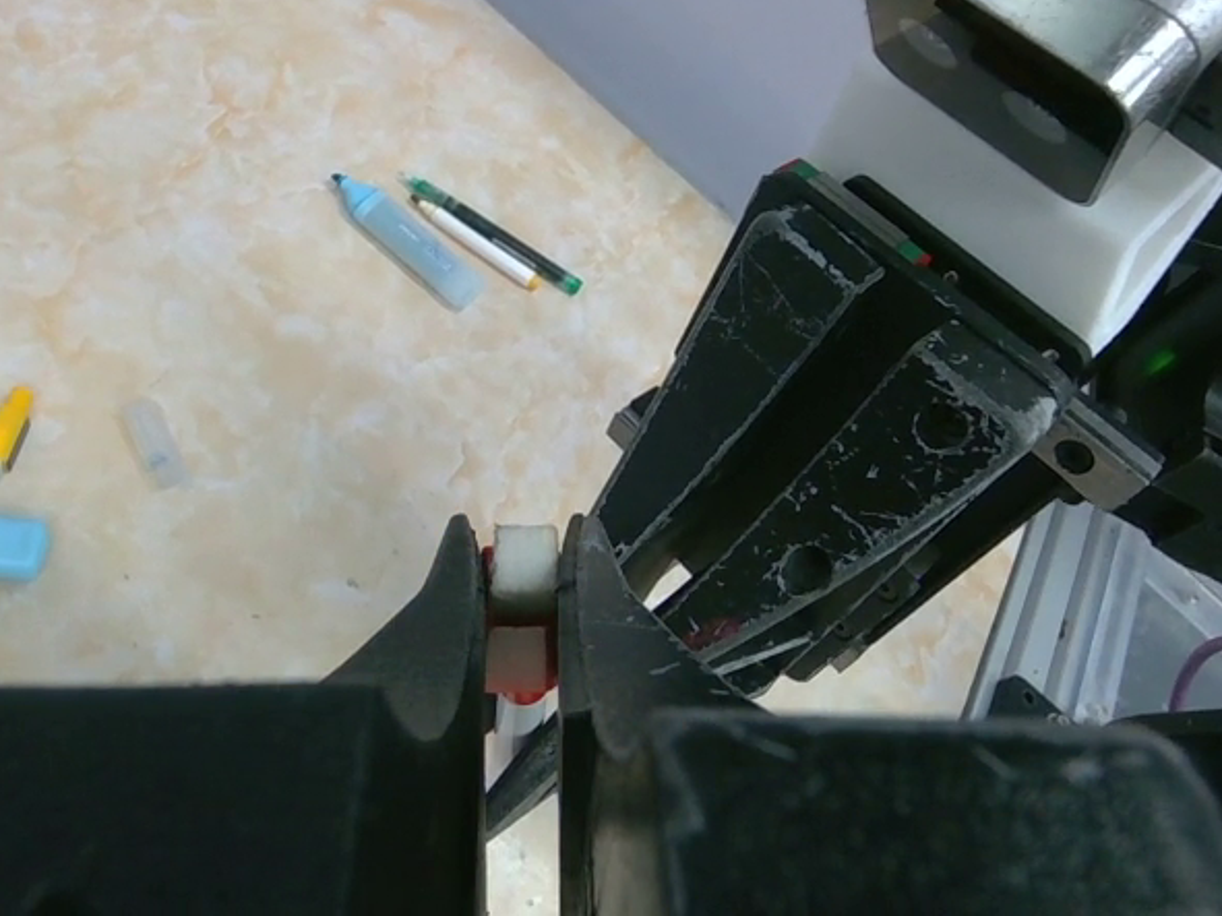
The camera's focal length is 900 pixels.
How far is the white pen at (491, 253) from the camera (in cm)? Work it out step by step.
Physical size ~ 8.6 cm
Edges: (414, 199), (537, 286)
Size in pixels = sqrt((537 - 414)**2 + (286 - 199)**2) = 151 px
Distance = focal length * physical size / size in pixels = 900 * 8.6 / 151 = 51.3 cm
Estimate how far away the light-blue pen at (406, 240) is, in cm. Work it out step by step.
Physical size ~ 10.3 cm
Edges: (332, 175), (474, 299)
Size in pixels = sqrt((474 - 332)**2 + (299 - 175)**2) = 189 px
Distance = focal length * physical size / size in pixels = 900 * 10.3 / 189 = 49.0 cm
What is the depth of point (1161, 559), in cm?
63.6
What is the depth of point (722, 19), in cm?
60.7
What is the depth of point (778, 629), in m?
0.174
